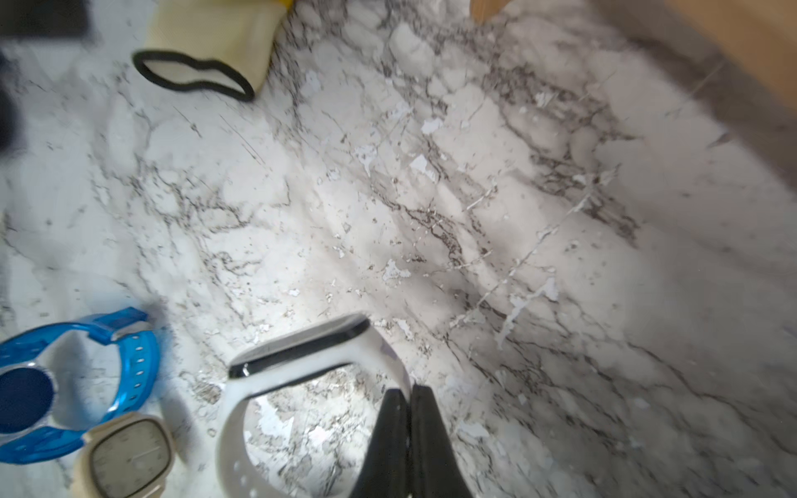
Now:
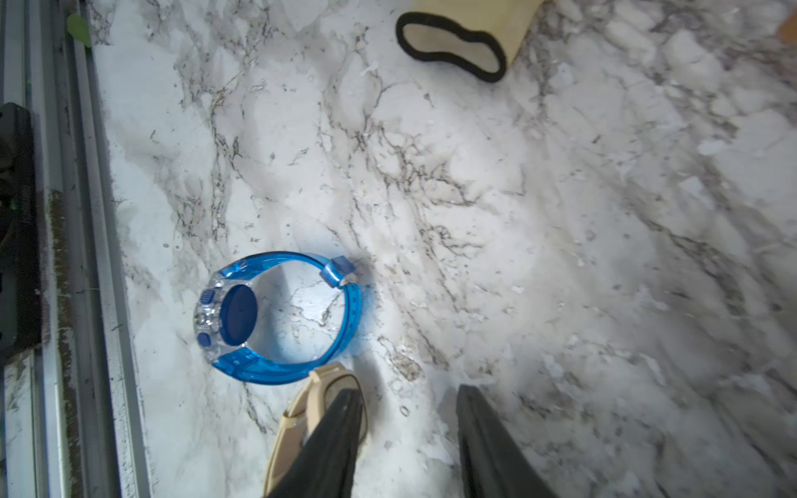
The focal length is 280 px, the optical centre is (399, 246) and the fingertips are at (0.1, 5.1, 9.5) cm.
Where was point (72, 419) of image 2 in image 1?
out of view
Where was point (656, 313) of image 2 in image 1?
[401, 281]
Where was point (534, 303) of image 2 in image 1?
[309, 300]
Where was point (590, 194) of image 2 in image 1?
[343, 190]
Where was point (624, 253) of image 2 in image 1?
[374, 236]
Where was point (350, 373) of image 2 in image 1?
[146, 418]
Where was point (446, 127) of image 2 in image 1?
[215, 154]
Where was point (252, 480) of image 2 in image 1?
out of view
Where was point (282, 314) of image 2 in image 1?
[84, 380]
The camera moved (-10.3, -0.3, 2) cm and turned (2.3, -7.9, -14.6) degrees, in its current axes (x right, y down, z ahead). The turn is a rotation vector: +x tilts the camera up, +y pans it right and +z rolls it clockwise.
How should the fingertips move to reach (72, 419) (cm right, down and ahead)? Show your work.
Same point in image 1: out of view, so can't triangulate
Estimated depth ≈ 17.0 cm
Right of the camera ≈ -20.0 cm
Down from the camera ≈ 9.8 cm
Offset = (right, down, depth) − fingertips = (-20.0, 9.8, 17.0) − (0.1, 5.1, 9.5) = (-20.1, 4.7, 7.5) cm
Is that point where the fingertips would close? no
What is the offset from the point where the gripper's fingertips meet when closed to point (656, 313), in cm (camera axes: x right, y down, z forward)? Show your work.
Same point in image 1: (401, 281)
Lens distortion: small
Corrected for the turn = (401, 281) rotated by (-2.3, 7.9, 14.6) degrees = (429, 297)
Parallax in x = 429 − 656 = -227 px
Pixels from centre = 429 − 399 = 30 px
Depth = (focal length × move right − pixels from centre × move ahead) ÷ parallax = (280 × (-10.3) − 30 × 2) ÷ (-227) = (-2884 − 60) ÷ (-227) = -2944 ÷ (-227) = 13.0 cm
Right of the camera ≈ 12.0 cm
Down from the camera ≈ 2.9 cm
Offset = (right, down, depth) − fingertips = (12.0, 2.9, 13.0) − (0.1, 5.1, 9.5) = (11.9, -2.2, 3.5) cm
Is that point where the fingertips would close? no
